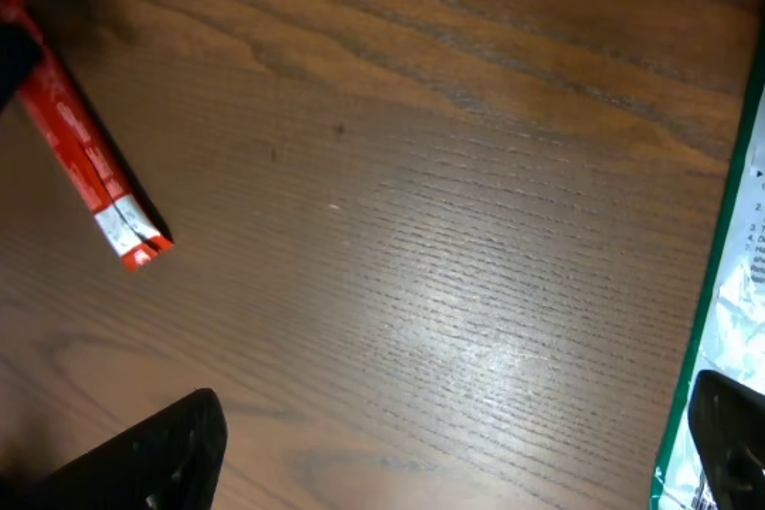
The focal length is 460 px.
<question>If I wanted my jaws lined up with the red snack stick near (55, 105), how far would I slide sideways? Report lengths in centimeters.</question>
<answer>left 20.1 centimetres</answer>
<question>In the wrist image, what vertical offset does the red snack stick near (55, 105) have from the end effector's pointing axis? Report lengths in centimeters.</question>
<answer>up 4.3 centimetres</answer>
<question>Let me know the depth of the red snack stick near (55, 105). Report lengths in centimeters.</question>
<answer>about 23.3 centimetres</answer>
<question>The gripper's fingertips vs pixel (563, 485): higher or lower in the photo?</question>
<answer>higher</answer>
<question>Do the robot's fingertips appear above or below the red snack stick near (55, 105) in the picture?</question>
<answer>below</answer>
